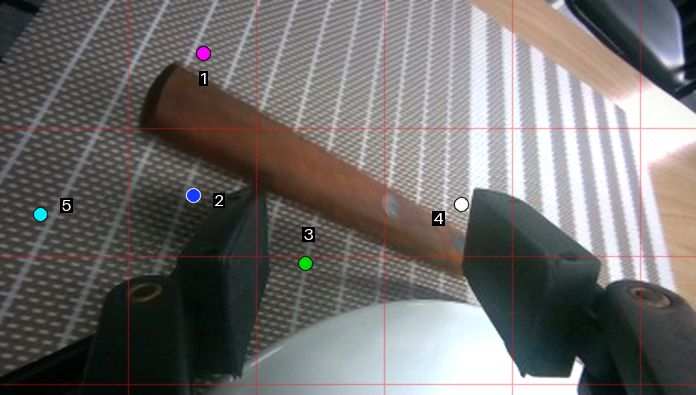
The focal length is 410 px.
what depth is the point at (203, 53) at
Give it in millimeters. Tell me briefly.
The depth of the point at (203, 53) is 127 mm.
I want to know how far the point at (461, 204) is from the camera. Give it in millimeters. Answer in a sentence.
Relative to the camera, the point at (461, 204) sits at a depth of 162 mm.
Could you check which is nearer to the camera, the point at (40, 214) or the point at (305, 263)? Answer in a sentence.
The nearer to the camera, of the point at (40, 214) and the point at (305, 263), is the point at (40, 214).
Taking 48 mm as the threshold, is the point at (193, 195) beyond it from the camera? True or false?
true
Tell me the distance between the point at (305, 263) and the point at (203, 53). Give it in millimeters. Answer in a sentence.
The point at (305, 263) and the point at (203, 53) sit about 73 mm from each other.
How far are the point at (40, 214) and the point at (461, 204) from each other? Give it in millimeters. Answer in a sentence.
The segment joining the point at (40, 214) and the point at (461, 204) has a length of 136 mm.
